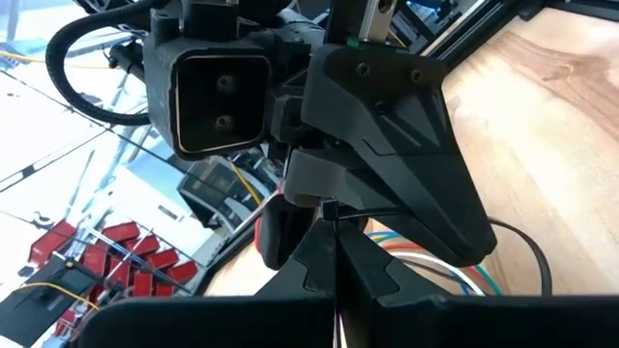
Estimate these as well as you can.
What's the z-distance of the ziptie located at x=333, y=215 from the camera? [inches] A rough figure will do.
4 inches.

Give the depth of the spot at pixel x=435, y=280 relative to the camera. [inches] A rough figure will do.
8 inches.

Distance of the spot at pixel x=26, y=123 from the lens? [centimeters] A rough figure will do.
301 centimeters.

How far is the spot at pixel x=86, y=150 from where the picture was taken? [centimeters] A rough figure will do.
339 centimeters.

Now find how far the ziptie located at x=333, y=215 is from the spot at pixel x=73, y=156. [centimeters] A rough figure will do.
411 centimeters.

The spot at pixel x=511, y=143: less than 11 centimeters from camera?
No.

